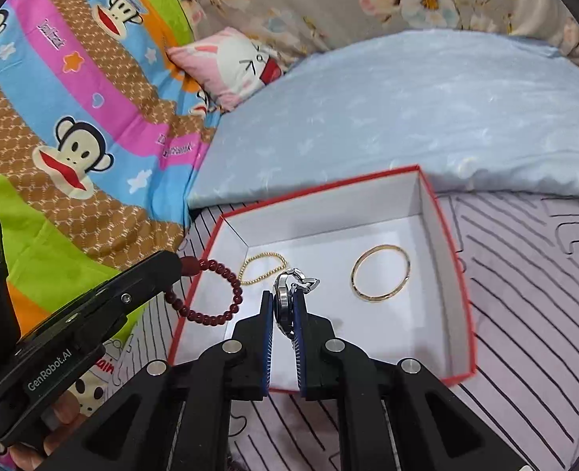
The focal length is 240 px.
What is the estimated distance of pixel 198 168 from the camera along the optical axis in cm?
49.7

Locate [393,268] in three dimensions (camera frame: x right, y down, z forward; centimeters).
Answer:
(9.9, 3.1, 21.7)

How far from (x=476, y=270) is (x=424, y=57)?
0.635 m

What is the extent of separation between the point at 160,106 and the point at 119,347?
2.108 feet

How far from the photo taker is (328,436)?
0.468ft

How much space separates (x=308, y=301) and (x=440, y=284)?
0.418 ft

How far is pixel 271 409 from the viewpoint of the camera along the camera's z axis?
17.6 centimetres

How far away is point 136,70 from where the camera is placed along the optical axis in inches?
19.10

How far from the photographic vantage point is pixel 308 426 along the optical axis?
15.5 centimetres

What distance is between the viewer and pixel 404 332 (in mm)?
175

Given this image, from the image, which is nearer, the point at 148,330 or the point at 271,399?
the point at 271,399

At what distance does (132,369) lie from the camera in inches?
10.45

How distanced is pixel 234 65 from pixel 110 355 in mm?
905

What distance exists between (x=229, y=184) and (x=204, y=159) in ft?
0.630

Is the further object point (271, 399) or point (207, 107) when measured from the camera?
point (207, 107)

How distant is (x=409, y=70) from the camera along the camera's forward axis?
42.9cm

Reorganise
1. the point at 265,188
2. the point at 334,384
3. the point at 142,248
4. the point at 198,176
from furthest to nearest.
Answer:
the point at 198,176 > the point at 142,248 > the point at 265,188 > the point at 334,384

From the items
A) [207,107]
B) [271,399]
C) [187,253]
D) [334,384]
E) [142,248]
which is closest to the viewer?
[334,384]

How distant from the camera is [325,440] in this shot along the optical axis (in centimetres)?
14.1

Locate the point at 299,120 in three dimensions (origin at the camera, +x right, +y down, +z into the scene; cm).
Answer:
(2.0, -22.2, 44.0)

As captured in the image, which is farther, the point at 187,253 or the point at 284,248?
the point at 187,253

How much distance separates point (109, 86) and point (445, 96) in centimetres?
76.2

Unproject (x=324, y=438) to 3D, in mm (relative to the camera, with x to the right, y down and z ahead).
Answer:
(29, 159, 143)
